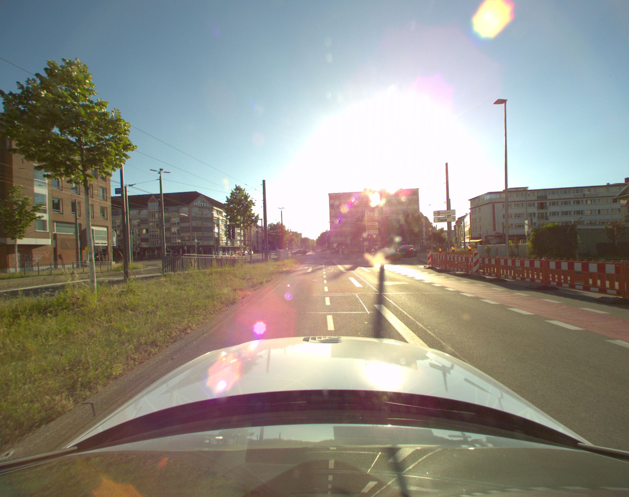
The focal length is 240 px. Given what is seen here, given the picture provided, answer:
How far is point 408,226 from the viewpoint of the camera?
7572 cm

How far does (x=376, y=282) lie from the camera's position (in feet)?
33.8

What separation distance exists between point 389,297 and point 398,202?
7458 centimetres

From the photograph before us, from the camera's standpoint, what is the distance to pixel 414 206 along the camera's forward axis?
248 ft

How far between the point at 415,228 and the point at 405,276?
61730 mm

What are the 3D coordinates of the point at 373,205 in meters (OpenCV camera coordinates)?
(17.99, -13.58, 77.19)

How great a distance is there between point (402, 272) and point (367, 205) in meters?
65.8

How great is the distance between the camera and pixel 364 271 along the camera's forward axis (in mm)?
15219

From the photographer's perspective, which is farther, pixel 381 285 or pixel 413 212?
pixel 413 212

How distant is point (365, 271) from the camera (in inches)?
582

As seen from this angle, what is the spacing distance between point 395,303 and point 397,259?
2341cm

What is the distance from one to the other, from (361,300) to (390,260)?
2043 centimetres

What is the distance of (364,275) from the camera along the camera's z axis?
42.7 ft

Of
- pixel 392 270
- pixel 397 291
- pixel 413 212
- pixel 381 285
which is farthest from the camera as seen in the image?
pixel 413 212

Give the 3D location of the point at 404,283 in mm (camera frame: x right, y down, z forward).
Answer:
(3596, 1507, 9886)

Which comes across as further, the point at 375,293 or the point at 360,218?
the point at 360,218

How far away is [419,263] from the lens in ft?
71.4

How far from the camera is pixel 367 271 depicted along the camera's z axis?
15.1 metres

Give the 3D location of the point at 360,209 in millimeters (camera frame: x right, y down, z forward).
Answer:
(13729, -12268, 77213)

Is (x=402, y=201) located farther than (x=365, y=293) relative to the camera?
Yes

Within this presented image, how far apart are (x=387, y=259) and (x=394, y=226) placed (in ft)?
152

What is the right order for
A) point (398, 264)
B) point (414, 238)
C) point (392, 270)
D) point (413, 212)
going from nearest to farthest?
point (392, 270), point (398, 264), point (413, 212), point (414, 238)

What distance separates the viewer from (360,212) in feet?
253
